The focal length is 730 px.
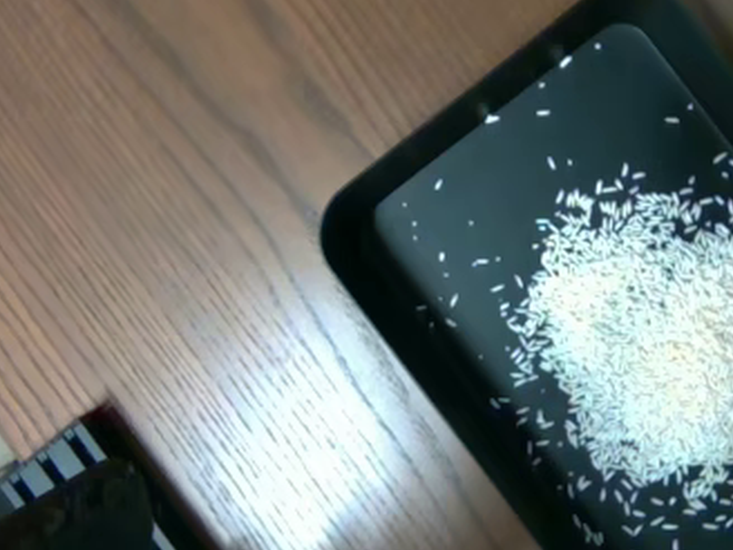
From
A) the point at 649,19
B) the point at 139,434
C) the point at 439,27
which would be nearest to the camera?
the point at 649,19

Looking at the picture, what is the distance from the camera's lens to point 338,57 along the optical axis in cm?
35.8

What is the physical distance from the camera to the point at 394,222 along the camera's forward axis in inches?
14.11

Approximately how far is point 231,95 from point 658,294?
0.233 metres

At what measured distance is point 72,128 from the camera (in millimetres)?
397

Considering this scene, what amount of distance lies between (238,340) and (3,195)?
151 mm

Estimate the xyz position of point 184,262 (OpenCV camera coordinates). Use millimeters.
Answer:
(-93, -7, 389)

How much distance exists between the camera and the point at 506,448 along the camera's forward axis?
35.7 cm

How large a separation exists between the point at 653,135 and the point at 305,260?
0.181m

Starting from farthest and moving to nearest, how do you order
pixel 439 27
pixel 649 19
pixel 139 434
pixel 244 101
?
1. pixel 139 434
2. pixel 244 101
3. pixel 439 27
4. pixel 649 19

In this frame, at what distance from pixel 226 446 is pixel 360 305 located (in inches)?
4.34

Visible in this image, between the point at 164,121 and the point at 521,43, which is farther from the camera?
the point at 164,121

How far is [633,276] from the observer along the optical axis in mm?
333

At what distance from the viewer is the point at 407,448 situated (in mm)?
371

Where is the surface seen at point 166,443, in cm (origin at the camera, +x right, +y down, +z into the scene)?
(-10.4, 8.8, 40.2)

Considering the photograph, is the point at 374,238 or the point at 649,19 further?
the point at 374,238

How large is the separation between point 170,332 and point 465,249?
16.1 centimetres

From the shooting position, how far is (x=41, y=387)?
0.417m

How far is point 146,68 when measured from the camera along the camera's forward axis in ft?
1.257

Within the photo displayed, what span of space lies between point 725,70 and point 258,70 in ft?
0.735

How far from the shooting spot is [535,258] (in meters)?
0.344

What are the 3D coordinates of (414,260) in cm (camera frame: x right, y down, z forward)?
(2.4, -0.7, 35.8)

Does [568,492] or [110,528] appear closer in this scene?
[110,528]
